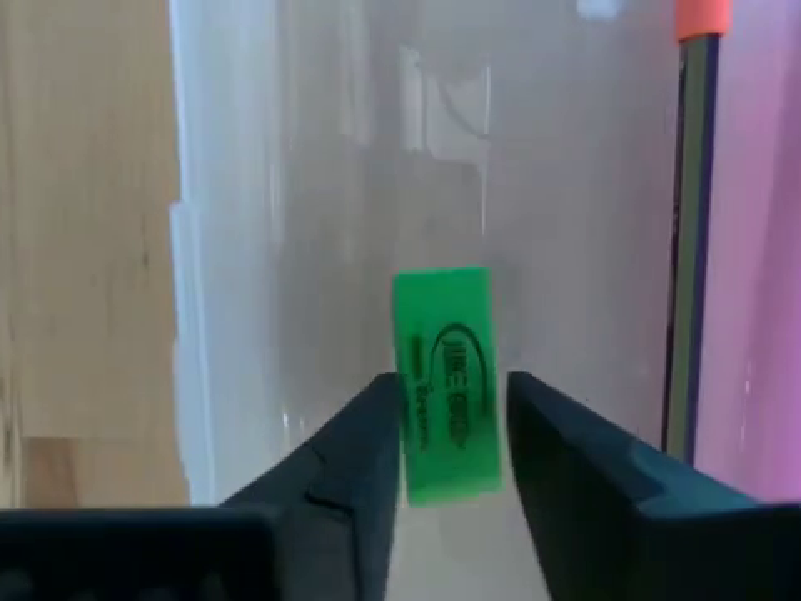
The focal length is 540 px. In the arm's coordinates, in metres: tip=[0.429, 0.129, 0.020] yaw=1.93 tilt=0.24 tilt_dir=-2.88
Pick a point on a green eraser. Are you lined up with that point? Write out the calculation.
Green eraser: pixel (444, 348)
Spot straight below the gripper: (458, 395)
Error right in the picture ~ -0.003 m
Error up in the picture ~ 0.011 m
Picture right, in the arm's axes = (cos(yaw), sin(yaw)) = (cos(1.93), sin(1.93)) = (-0.352, 0.936)
Picture up, in the arm's axes = (-sin(yaw), cos(yaw)) = (-0.936, -0.352)
Move = error right * picture right + error up * picture up = -0.003 * (-0.352, 0.936) + 0.011 * (-0.936, -0.352) = (-0.009, -0.007) m
Target = tip + move = (0.429, 0.129) + (-0.009, -0.007) = (0.420, 0.122) m
Distance to move = sqrt((-0.009)**2 + (-0.007)**2) = 0.011 m
Lined up (within 0.02 m)? 0.011 < 0.02, so yes
